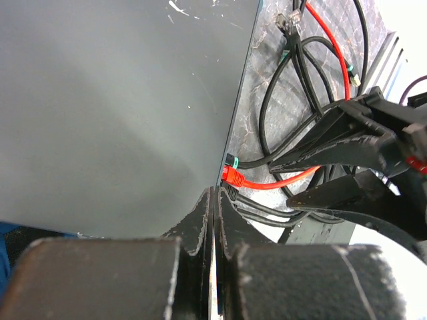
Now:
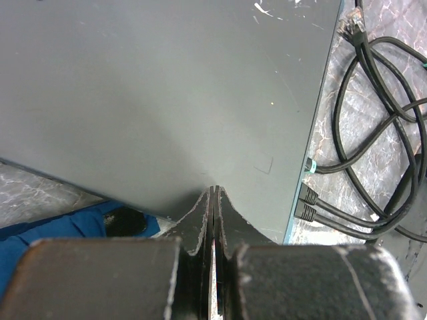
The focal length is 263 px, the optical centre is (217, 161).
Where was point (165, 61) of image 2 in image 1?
[64, 66]
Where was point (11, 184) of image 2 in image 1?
out of view
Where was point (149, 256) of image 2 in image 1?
on the gripper
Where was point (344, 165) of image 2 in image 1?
[266, 159]
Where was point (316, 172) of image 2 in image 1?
[238, 168]
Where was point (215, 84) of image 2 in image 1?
[126, 89]
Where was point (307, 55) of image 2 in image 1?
[226, 55]
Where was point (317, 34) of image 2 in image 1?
[235, 34]
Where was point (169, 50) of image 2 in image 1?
[69, 53]
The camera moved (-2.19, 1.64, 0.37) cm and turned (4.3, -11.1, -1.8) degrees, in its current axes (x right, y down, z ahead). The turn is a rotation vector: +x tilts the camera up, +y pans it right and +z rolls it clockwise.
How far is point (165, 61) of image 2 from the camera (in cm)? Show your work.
Same point in image 1: (64, 66)
Lens distortion: small
With the camera's turn undone = (64, 66) rotated by (-4.3, 11.1, 1.8) degrees = (131, 91)
Parallax in x = 131 - 165 = -34 px
Pixels from centre = 131 - 217 = -86 px
Depth = (focal length · move right - pixels from centre · move ahead) / parallax = (263 · (-2.19) - (-86) · 0.37) / (-34) = (-575.97 - (-31.82)) / (-34) = -544.15 / (-34) = 16.0 cm
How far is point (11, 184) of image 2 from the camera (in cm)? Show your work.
Same point in image 1: out of view, so can't triangulate
Estimated depth ≈ 15.2 cm
